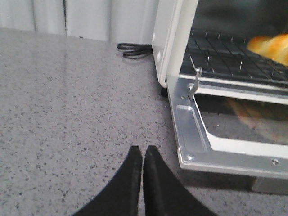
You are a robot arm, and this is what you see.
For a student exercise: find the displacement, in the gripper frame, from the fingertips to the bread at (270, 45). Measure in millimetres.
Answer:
right by 179 mm, up by 32 mm and forward by 219 mm
